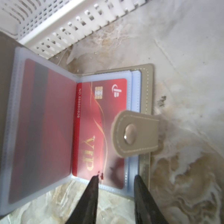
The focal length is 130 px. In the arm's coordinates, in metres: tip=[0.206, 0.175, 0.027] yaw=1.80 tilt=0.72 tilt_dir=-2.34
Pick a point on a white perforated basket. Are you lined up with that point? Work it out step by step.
White perforated basket: pixel (75, 25)
Spot straight below the gripper: (120, 180)
Gap right in the image ≈ -0.037 m
Gap up in the image ≈ 0.125 m
Image right, in the arm's axes = (cos(yaw), sin(yaw)) = (cos(1.80), sin(1.80)) = (-0.227, 0.974)
Image up, in the arm's axes = (-sin(yaw), cos(yaw)) = (-0.974, -0.227)
Move = gap right × image right + gap up × image up = -0.037 × (-0.227, 0.974) + 0.125 × (-0.974, -0.227) = (-0.113, -0.064) m
Target = tip + move = (0.206, 0.175) + (-0.113, -0.064) = (0.093, 0.111) m
Distance to move = √((-0.113)² + (-0.064)²) = 0.130 m
Lined up (within 0.02 m)? 0.130 ≥ 0.02, so no
